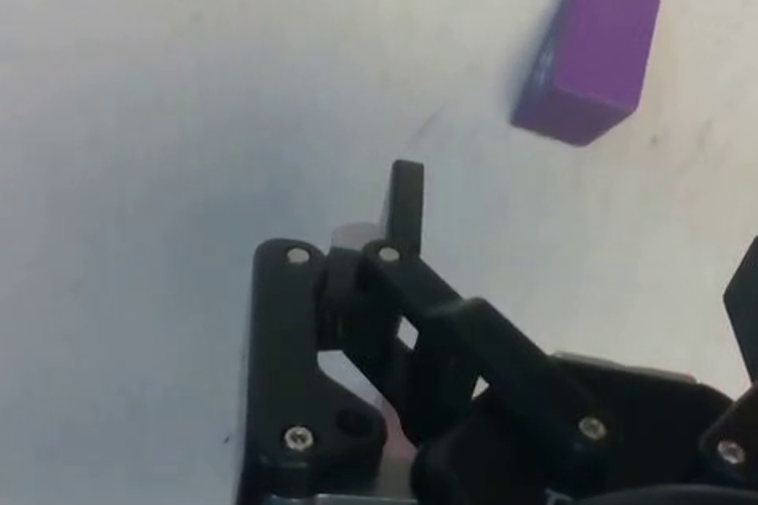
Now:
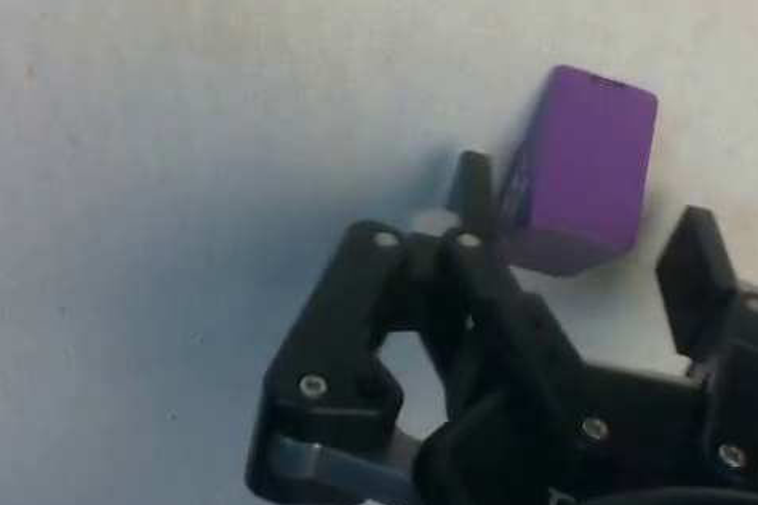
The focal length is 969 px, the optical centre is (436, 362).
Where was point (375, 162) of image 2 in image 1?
[430, 42]
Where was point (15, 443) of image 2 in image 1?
[132, 284]
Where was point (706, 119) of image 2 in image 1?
[700, 9]
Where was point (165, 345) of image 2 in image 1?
[257, 201]
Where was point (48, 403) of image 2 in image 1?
[161, 249]
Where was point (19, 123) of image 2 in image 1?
[154, 5]
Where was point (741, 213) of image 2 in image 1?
[731, 93]
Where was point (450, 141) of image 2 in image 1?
[491, 25]
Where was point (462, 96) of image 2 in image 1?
out of view
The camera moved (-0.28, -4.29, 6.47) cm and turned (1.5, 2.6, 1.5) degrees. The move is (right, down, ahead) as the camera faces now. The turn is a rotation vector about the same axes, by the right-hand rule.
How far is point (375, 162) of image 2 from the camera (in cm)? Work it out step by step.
Same point in image 1: (430, 42)
Lens distortion: small
With the camera's turn undone = (430, 42) rotated by (-1.5, -2.6, -1.5) degrees = (378, 70)
Disparity in y = 70 - 162 = -92 px
Pixels from centre = 70 - 362 = -292 px
Depth = (focal length * move down - pixels from centre * move ahead) / disparity = (969 * (-4.29) - (-292) * 6.47) / (-92) = (-4157.01 - (-1889.24)) / (-92) = -2267.77 / (-92) = 24.6 cm
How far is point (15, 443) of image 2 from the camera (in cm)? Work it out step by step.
Same point in image 1: (132, 284)
Lens distortion: small
With the camera's turn undone = (132, 284) rotated by (-1.5, -2.6, -1.5) degrees = (82, 317)
Disparity in y = 317 - 443 = -126 px
Pixels from centre = 317 - 362 = -45 px
Depth = (focal length * move down - pixels from centre * move ahead) / disparity = (969 * (-4.29) - (-45) * 6.47) / (-126) = (-4157.01 - (-291.15)) / (-126) = -3865.86 / (-126) = 30.7 cm
